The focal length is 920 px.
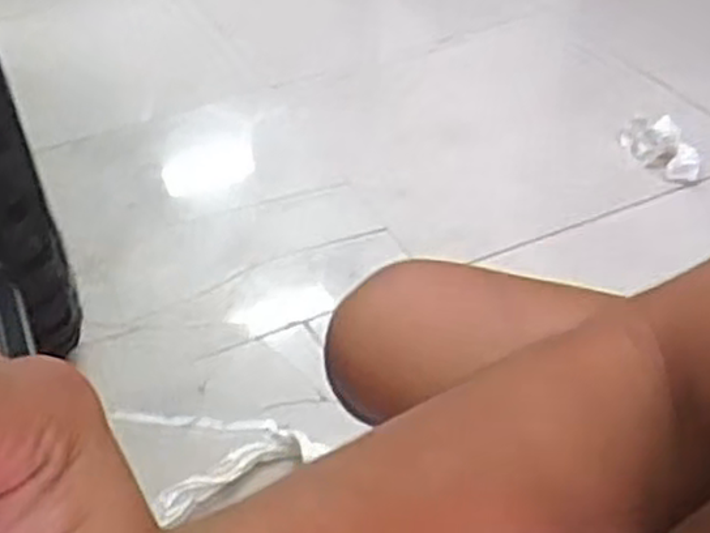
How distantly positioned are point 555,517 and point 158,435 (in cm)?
82.1

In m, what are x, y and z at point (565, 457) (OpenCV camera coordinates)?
(0.072, 0.066, 0.317)

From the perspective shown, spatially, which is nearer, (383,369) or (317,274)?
(383,369)

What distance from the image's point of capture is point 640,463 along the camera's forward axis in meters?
0.332

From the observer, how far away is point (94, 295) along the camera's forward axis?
132.5 cm

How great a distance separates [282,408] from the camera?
1.114 metres

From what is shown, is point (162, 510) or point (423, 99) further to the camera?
point (423, 99)

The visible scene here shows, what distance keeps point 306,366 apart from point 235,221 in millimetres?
342

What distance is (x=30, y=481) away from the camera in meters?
0.178

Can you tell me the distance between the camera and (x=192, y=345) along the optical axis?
1.208 meters

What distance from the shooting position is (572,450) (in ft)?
1.048

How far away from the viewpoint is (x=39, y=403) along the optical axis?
0.591 ft

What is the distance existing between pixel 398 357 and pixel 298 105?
112.4 cm

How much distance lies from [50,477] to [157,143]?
154.2 centimetres

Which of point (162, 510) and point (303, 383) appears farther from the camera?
point (303, 383)

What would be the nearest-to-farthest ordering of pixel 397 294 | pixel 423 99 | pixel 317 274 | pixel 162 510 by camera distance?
1. pixel 397 294
2. pixel 162 510
3. pixel 317 274
4. pixel 423 99

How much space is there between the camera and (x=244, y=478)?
1007 mm

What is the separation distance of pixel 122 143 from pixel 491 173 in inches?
25.83

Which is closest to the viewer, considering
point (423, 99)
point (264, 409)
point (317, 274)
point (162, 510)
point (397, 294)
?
point (397, 294)

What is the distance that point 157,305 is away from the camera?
136.3cm

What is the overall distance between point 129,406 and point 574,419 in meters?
0.872

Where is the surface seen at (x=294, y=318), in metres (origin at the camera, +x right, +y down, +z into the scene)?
(-0.081, 0.069, 1.225)

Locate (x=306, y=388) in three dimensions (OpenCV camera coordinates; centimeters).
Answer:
(-6.1, 15.2, 113.9)
